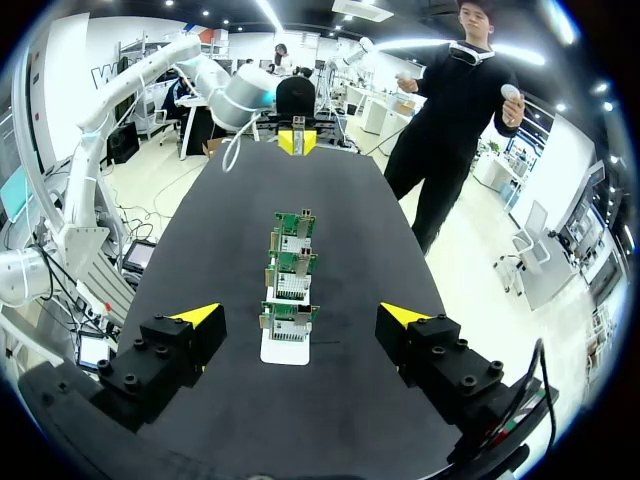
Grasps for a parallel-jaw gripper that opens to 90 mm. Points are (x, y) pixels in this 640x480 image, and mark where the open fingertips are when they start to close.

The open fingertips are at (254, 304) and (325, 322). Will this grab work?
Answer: Yes

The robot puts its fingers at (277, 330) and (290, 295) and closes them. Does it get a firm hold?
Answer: Yes

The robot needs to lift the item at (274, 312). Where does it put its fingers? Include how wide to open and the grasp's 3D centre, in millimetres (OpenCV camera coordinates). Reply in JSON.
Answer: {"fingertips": [[257, 310], [320, 317]], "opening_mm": 76, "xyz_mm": [-23, 97, 239]}

